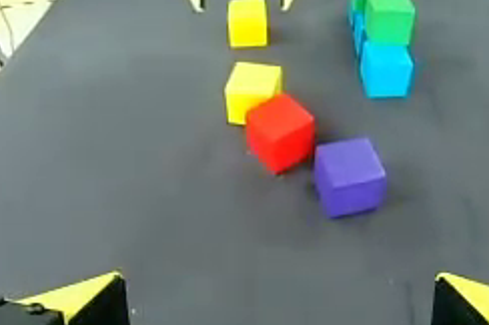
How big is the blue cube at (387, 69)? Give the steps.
True span: about 3.7 cm
Endpoints: (387, 45), (387, 97)
Span in pixels = 97 - 45 = 52 px
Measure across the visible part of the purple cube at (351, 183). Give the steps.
True span: about 4.0 cm
Endpoints: (343, 141), (357, 213)
Span in pixels = sqrt((357 - 343)^2 + (213 - 141)^2) = 73 px
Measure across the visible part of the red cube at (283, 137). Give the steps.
True span: about 4.0 cm
Endpoints: (266, 103), (296, 164)
Span in pixels = sqrt((296 - 266)^2 + (164 - 103)^2) = 68 px
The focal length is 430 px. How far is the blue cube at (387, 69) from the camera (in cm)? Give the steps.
Depth = focal length * true span / span in pixels = 430 * 3.7 / 52 = 30.6 cm
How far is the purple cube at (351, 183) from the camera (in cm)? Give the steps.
Depth = focal length * true span / span in pixels = 430 * 4.0 / 73 = 23.6 cm
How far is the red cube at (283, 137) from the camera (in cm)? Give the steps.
Depth = focal length * true span / span in pixels = 430 * 4.0 / 68 = 25.3 cm
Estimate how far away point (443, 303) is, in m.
0.097
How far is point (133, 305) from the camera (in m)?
0.191
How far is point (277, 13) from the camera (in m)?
0.383
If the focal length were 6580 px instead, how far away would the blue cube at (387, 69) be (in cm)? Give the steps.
Depth = focal length * true span / span in pixels = 6580 * 3.7 / 52 = 468.2 cm
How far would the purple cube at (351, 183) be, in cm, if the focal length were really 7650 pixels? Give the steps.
Depth = focal length * true span / span in pixels = 7650 * 4.0 / 73 = 419.2 cm
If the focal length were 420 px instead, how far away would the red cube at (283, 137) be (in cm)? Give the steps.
Depth = focal length * true span / span in pixels = 420 * 4.0 / 68 = 24.7 cm
